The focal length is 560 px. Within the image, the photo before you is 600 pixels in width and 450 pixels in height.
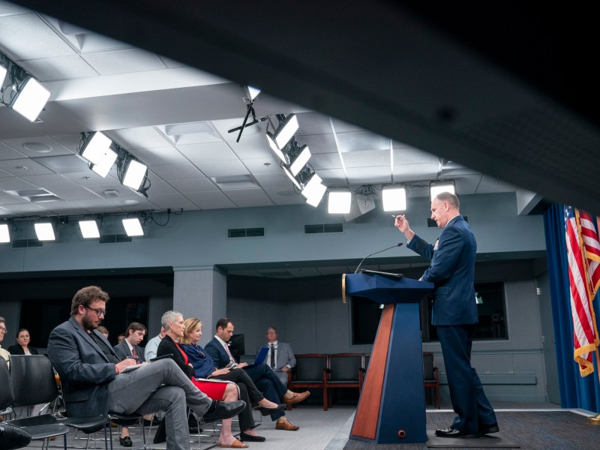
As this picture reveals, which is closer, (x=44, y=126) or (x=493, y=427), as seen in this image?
(x=493, y=427)

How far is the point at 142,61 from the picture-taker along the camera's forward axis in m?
4.51

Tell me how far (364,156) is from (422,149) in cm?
609

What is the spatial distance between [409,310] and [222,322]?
341 cm

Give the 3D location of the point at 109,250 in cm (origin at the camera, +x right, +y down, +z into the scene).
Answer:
(-303, 40, 900)

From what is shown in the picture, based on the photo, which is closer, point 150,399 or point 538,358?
point 150,399

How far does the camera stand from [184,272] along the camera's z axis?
343 inches

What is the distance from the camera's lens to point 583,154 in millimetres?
598

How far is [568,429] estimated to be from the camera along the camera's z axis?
3.61 metres

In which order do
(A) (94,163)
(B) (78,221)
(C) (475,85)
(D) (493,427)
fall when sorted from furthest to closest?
(B) (78,221) > (A) (94,163) > (D) (493,427) > (C) (475,85)

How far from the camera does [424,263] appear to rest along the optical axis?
9.67m

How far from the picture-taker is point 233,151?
641 cm

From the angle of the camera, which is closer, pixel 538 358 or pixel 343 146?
pixel 343 146

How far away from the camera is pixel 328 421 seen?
23.0ft

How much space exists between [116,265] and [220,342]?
349 cm

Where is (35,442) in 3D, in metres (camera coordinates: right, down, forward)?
(-2.53, 2.08, 5.41)

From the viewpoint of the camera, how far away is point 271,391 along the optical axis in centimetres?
626

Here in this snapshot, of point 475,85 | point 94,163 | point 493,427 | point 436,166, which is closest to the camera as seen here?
point 475,85

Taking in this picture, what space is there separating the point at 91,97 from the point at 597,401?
5402 mm

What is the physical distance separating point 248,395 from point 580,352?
10.1 ft

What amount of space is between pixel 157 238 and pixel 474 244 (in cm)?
657

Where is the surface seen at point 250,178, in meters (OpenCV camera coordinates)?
(-0.66, -0.62, 7.40)

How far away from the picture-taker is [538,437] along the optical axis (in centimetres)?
312
